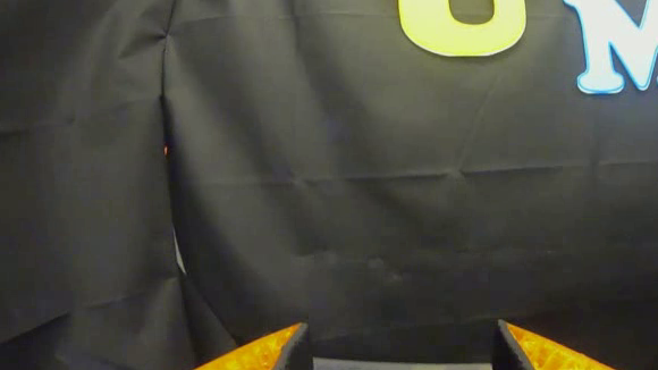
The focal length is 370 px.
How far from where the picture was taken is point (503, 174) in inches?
27.36

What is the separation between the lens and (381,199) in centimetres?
72.7

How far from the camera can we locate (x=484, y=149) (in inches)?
27.46

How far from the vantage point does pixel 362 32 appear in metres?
0.70

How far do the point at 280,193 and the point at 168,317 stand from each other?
360 millimetres

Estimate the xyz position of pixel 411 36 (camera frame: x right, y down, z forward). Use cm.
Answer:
(15.7, -35.4, 70.2)

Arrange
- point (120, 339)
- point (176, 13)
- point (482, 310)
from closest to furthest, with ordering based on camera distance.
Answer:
1. point (120, 339)
2. point (176, 13)
3. point (482, 310)

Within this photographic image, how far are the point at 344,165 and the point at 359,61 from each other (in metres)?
0.24

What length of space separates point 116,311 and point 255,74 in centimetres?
56.7

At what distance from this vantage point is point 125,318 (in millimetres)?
556

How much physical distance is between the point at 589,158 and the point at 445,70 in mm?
379

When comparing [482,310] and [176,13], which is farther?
[482,310]

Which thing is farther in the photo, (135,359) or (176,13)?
(176,13)

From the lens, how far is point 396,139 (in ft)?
2.34

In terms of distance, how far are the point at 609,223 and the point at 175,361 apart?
3.218 feet

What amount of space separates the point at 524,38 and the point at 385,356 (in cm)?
88.2

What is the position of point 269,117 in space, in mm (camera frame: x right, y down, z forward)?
(-119, -148, 705)

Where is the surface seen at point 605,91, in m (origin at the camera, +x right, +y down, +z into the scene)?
(0.581, -0.241, 0.614)

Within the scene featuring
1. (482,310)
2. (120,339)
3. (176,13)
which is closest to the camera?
(120,339)

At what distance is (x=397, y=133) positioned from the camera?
0.71 metres

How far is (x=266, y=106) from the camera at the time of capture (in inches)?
27.65

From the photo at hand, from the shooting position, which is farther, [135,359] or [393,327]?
[393,327]

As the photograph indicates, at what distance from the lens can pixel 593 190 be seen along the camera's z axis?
0.65m
